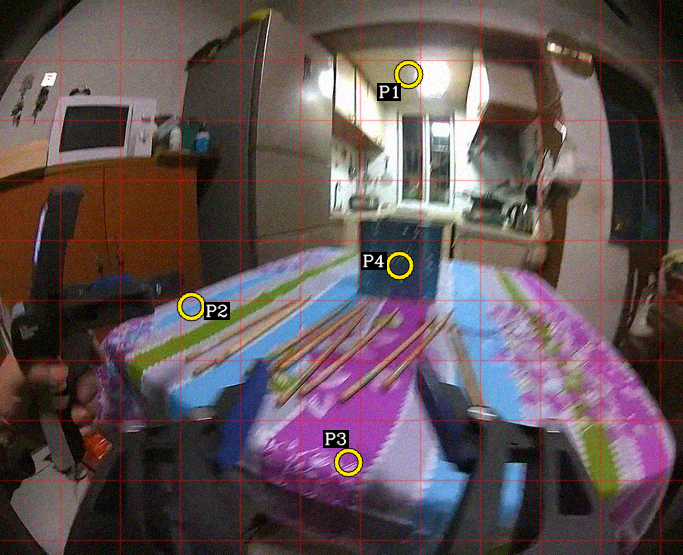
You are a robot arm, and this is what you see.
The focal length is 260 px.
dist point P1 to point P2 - 2904 millimeters
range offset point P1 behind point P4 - 1522 millimeters
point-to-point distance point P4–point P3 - 340 millimeters
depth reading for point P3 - 154 millimeters
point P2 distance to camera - 420 millimeters
